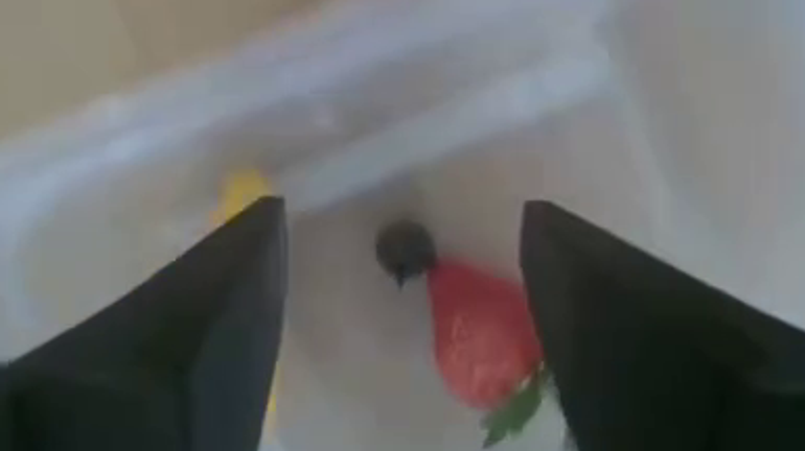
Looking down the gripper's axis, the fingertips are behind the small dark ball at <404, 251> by 59 mm.
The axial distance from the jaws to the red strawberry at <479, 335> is 44 mm.
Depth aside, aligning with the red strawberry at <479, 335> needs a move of 24 mm to the right and 51 mm down.
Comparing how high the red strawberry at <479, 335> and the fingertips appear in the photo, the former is lower.
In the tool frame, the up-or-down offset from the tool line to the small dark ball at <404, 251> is 36 mm down.
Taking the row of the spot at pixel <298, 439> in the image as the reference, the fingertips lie above it.
